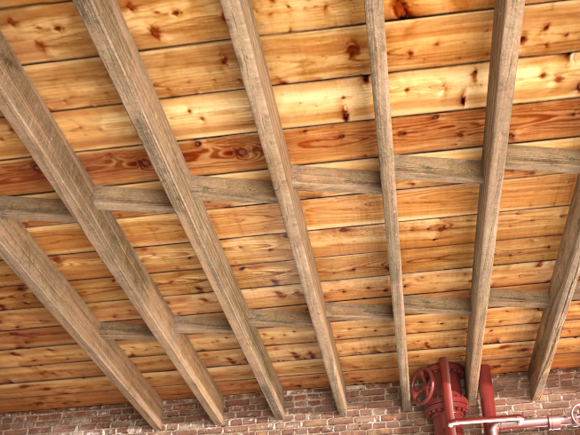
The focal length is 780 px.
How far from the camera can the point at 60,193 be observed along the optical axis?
4395 mm

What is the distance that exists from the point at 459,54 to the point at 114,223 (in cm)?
234

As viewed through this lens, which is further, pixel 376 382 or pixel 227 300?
pixel 376 382

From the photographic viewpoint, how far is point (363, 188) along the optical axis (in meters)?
4.60

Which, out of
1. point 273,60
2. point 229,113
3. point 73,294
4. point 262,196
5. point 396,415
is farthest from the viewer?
point 396,415

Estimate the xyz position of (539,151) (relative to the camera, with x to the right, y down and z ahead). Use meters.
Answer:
(1.41, -0.37, 4.47)

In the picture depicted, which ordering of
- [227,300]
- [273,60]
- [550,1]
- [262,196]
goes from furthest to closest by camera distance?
[227,300], [262,196], [273,60], [550,1]

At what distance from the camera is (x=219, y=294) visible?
526cm

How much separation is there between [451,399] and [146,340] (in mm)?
2603

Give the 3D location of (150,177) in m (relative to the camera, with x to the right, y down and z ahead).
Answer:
(-0.81, -0.22, 4.71)

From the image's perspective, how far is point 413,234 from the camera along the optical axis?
204 inches

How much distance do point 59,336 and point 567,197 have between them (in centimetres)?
400

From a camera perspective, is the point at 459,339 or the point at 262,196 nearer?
the point at 262,196

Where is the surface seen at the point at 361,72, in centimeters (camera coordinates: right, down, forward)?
(36, -72, 404)

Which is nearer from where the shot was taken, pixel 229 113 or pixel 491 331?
pixel 229 113

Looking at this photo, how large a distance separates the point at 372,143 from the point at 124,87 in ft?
4.65

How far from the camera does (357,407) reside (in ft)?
23.1

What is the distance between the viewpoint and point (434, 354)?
6651 mm

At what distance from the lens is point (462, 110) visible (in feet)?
14.0

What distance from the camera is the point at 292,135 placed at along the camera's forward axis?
14.5 feet

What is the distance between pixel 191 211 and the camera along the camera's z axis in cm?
458

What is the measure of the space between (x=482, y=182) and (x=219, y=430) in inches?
150

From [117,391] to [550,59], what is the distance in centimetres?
494
